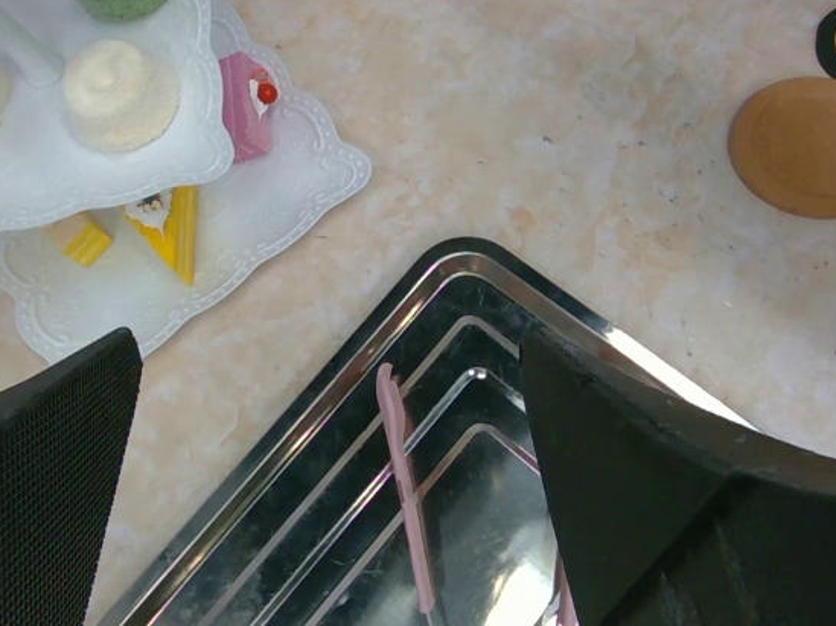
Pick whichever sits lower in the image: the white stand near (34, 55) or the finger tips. the finger tips
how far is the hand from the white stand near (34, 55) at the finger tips approximately 26.5 cm
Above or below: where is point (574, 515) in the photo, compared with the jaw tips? below
